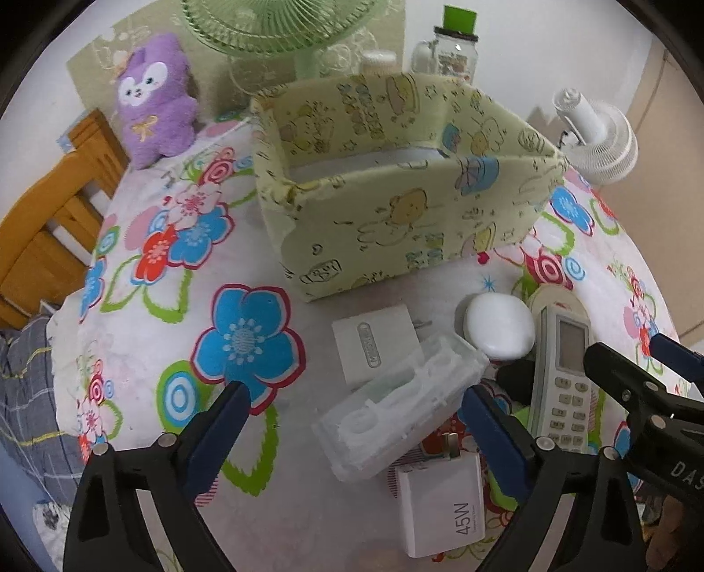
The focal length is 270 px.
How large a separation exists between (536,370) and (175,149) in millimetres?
500

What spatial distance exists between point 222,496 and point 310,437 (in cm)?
7.8

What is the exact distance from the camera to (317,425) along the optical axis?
0.486ft

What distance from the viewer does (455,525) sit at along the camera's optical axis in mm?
103

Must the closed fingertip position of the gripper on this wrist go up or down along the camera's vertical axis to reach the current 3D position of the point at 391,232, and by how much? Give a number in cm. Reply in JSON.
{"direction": "up", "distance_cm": 7.3}

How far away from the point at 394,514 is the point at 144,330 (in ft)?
0.772

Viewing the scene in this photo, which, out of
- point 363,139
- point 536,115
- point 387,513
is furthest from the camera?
point 536,115

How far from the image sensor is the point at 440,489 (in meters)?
0.114

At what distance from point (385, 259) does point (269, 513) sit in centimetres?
17.6

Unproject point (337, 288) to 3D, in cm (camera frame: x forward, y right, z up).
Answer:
(17.3, -1.1, 1.2)

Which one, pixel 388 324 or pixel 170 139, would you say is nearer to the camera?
pixel 388 324

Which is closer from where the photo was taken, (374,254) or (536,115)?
(374,254)

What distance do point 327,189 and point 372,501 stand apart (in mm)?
167

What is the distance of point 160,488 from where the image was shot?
4.3 centimetres

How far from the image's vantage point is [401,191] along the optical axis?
0.106 metres

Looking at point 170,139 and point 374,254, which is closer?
point 374,254

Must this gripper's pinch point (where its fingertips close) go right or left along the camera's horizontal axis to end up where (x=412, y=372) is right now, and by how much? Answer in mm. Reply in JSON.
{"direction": "right", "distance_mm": 30}

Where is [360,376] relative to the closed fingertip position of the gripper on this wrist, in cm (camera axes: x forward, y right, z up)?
(1.2, 0.3, -0.2)

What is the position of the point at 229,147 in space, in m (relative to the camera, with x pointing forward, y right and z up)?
(0.284, -0.167, 0.214)

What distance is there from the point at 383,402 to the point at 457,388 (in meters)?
0.038

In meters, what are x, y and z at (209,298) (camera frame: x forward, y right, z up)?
(0.189, -0.114, 0.007)

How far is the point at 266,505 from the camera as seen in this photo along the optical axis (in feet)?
0.425

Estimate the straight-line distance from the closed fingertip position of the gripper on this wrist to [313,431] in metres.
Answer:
0.051

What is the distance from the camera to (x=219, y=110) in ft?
1.120

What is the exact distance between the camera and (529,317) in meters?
0.162

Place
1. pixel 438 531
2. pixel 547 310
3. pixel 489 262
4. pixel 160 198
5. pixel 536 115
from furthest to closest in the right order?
pixel 536 115, pixel 160 198, pixel 489 262, pixel 547 310, pixel 438 531

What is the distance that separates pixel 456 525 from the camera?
0.338ft
